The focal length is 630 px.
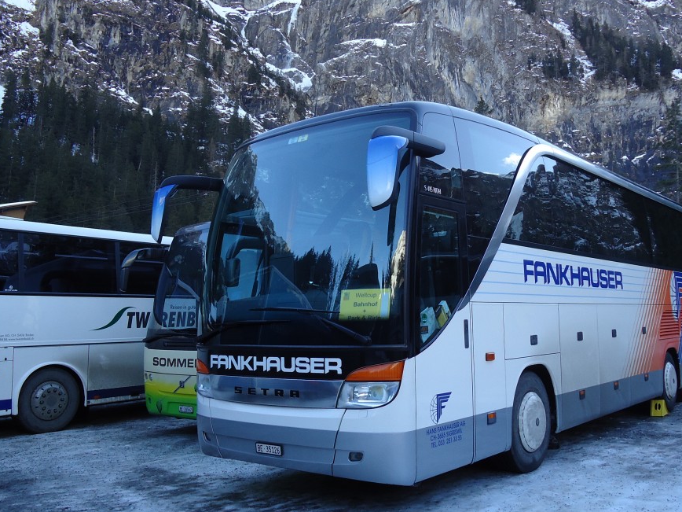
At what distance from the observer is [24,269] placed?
390 inches

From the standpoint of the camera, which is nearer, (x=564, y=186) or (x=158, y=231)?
(x=158, y=231)

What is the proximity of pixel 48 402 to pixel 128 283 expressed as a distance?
2404 mm

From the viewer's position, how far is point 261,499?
18.2ft

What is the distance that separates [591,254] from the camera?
7650mm

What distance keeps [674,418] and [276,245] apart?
7.09 metres

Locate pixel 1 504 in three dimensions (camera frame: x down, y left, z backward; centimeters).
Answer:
(220, 301, -568)

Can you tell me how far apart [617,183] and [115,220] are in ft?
235

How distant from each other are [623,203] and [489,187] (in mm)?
3955

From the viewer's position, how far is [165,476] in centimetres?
651

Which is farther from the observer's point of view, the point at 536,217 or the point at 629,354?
the point at 629,354

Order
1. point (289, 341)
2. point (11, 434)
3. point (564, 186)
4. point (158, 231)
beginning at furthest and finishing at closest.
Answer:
1. point (11, 434)
2. point (564, 186)
3. point (158, 231)
4. point (289, 341)

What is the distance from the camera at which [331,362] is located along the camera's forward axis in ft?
15.4

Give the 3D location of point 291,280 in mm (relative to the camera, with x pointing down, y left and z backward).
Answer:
(195, 396, -5024)

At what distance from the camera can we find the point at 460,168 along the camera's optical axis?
5.51m

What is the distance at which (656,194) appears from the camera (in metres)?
10.1

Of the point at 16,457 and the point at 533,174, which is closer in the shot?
the point at 533,174

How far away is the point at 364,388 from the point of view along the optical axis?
4611 mm

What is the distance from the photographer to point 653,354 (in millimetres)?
9081

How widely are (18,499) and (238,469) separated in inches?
81.1

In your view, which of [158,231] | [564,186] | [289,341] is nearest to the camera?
[289,341]

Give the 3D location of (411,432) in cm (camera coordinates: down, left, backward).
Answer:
(130, -52, -458)

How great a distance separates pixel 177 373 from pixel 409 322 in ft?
17.0
